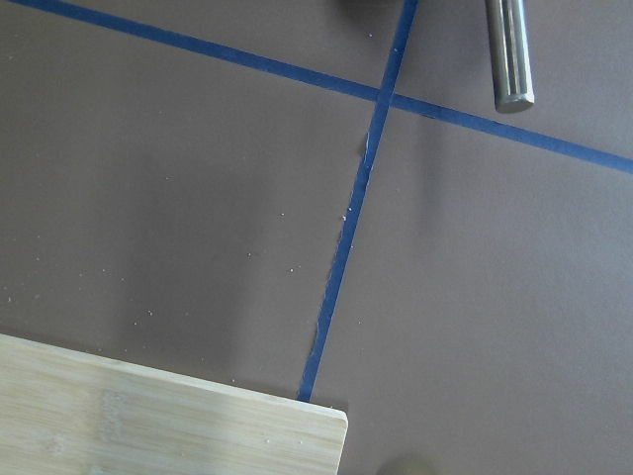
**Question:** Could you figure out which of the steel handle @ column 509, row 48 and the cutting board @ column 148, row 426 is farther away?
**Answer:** the cutting board

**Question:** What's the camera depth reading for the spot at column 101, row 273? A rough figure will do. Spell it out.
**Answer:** thirty-four centimetres

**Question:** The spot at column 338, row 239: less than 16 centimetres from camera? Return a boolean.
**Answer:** false

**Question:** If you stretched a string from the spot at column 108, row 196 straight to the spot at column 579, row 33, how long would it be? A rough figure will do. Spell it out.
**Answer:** thirty-eight centimetres

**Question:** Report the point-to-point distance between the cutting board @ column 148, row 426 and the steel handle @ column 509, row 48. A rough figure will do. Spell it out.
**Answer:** thirty-four centimetres

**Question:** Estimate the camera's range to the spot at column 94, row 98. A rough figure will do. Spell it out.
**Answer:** thirty-four centimetres

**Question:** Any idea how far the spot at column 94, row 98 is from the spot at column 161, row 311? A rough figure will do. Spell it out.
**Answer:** seventeen centimetres

